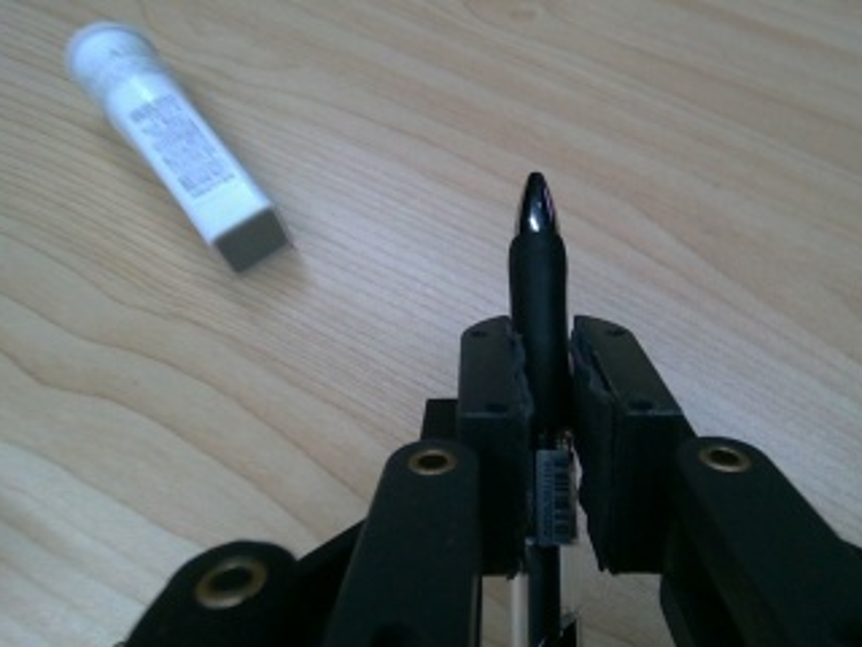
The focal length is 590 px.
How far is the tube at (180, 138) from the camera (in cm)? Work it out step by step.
Physical span ≈ 1.9 cm
Opposite edges: (149, 164), (204, 120)
Apparent span = √((204 - 149)² + (164 - 120)²) = 70 px
Depth = focal length × physical span / apparent span = 590 × 1.9 / 70 = 16.0 cm
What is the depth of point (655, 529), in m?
0.07
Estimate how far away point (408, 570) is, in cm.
5.3
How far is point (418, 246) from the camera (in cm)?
16.9
